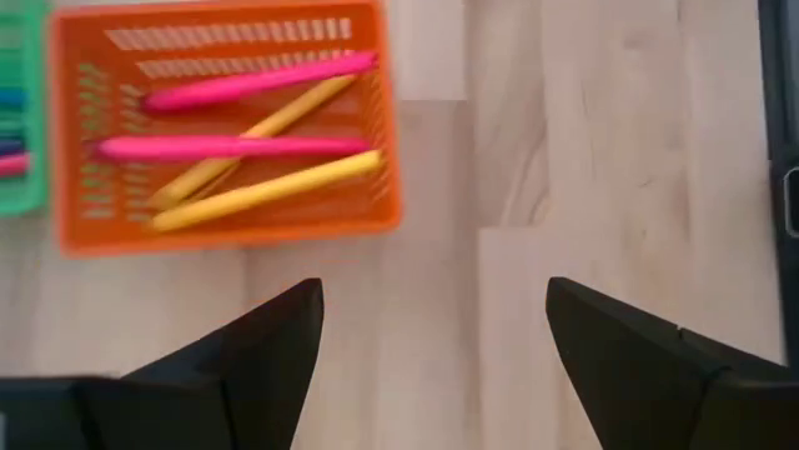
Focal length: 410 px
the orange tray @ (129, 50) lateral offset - 15.2 centimeters to the left.
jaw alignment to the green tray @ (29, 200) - 17.8 centimeters to the left / 0.6 centimeters up.
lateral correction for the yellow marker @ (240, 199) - Left.
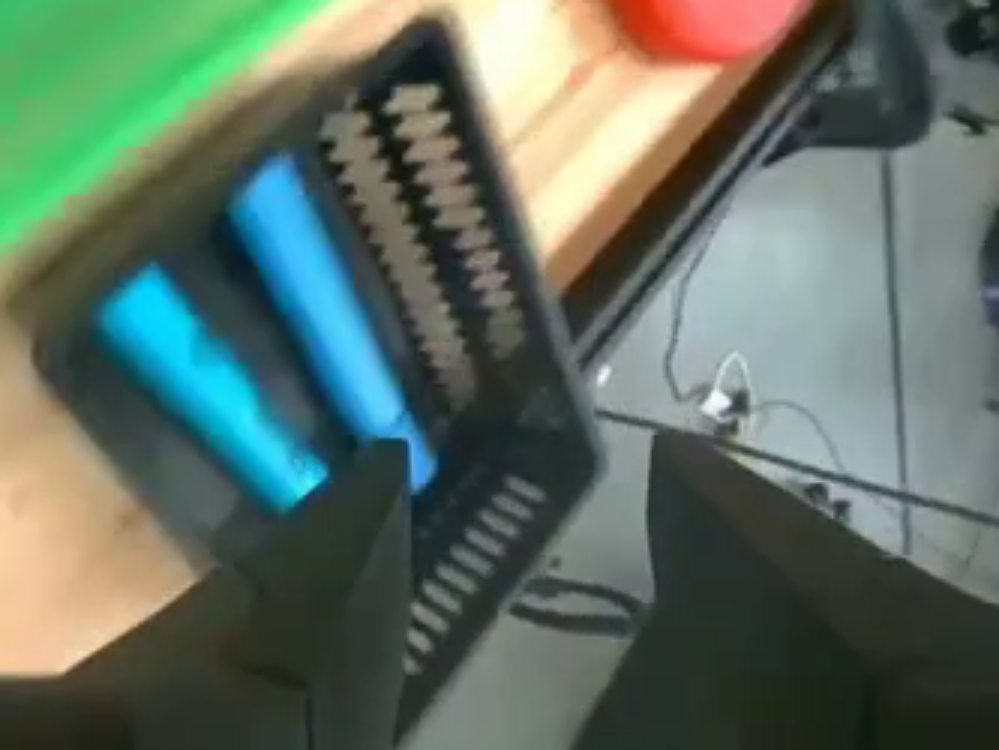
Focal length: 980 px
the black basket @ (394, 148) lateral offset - 2.3 centimeters to the left.
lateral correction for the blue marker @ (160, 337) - Left.
